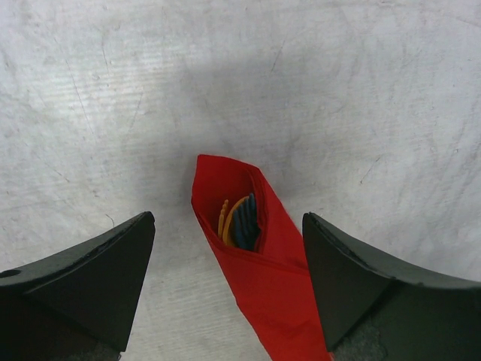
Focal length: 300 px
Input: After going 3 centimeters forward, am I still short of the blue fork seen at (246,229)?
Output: no
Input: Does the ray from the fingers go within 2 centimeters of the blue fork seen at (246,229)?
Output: no
